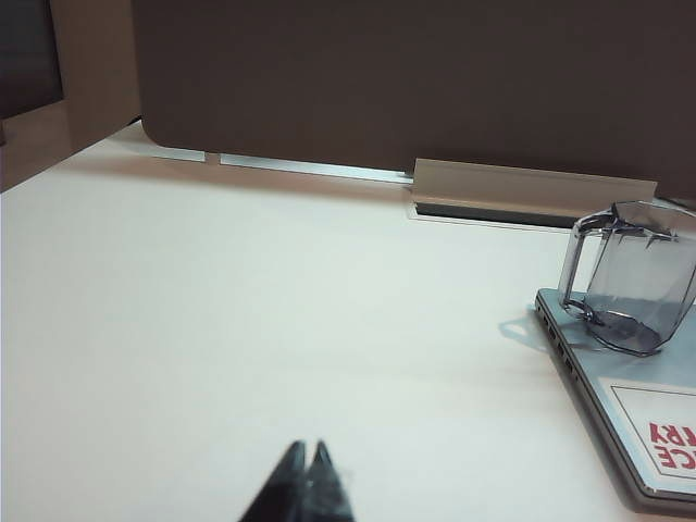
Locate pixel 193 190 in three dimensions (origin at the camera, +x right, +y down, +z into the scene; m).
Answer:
(-0.222, -0.097, 0.670)

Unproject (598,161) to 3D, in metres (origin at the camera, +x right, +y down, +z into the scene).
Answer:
(0.373, -0.156, 0.767)

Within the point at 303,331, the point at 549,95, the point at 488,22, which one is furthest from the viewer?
the point at 549,95

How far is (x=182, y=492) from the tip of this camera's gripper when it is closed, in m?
0.21

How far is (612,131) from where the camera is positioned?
74.3 centimetres

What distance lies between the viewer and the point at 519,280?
1.747ft

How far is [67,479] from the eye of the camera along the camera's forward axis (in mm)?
267

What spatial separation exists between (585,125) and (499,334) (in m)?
0.46

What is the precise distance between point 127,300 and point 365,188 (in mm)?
417

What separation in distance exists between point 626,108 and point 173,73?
0.66m

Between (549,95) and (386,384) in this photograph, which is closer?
(386,384)

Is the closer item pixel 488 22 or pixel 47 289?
pixel 47 289

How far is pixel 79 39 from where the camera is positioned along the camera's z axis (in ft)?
6.51

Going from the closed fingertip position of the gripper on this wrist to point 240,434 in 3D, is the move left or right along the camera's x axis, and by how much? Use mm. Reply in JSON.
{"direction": "left", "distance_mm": 63}

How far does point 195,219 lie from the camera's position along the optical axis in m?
0.59

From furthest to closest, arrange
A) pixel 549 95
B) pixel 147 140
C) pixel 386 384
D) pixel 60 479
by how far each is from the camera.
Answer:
1. pixel 147 140
2. pixel 549 95
3. pixel 386 384
4. pixel 60 479

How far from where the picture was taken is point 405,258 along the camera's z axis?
0.55m

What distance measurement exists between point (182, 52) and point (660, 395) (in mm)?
688

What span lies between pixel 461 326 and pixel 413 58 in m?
0.43

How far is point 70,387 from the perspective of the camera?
32.7cm

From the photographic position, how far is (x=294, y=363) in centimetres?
37.0

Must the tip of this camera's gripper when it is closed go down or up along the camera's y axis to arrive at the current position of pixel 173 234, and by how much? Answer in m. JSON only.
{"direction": "up", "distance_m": 0.069}

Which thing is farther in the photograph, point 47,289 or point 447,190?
point 447,190

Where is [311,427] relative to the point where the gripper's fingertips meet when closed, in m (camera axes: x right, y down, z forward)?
(-0.020, 0.068, 0.221)

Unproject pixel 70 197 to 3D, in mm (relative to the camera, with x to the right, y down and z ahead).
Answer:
(-351, -79, 607)

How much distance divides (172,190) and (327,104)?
25.3 centimetres

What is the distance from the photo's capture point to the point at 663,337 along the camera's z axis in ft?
1.27
